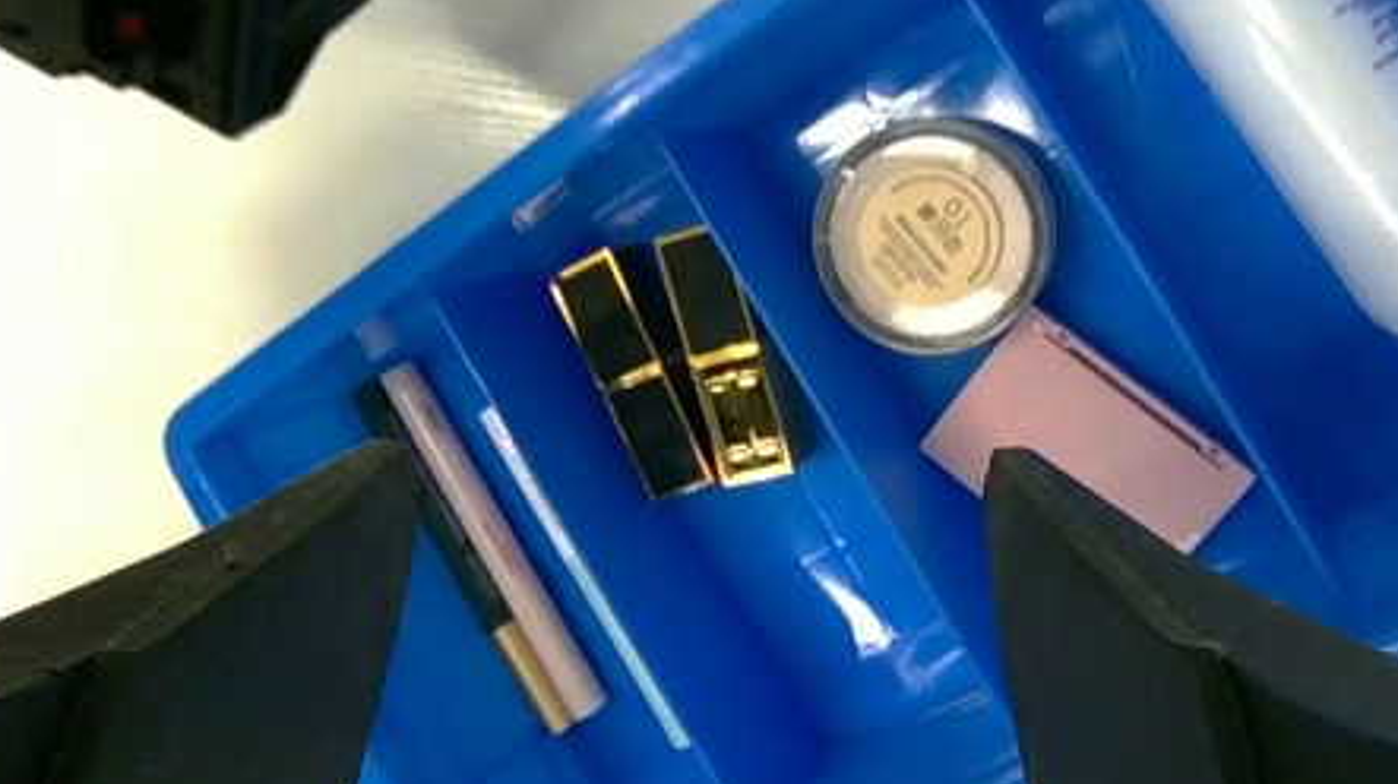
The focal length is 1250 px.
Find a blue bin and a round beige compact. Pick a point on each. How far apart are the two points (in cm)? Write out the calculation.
Blue bin: at (748, 39), depth ≈ 28.1 cm
Round beige compact: at (934, 235), depth ≈ 32.1 cm
Difference in the image plane ≈ 6.4 cm
Depth difference = 32.1 - 28.1 = 4.0 cm
Straight-line distance = √(difference in the image plane² + depth difference²) = √(6.4² + 4.0²) = 7.5 cm
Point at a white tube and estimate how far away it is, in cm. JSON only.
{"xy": [1348, 86], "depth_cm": 26.8}
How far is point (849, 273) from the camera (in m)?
0.33
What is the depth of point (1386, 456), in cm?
31.3
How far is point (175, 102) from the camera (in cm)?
30.1
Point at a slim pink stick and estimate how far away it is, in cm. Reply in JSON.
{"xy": [501, 539], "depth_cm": 40.3}
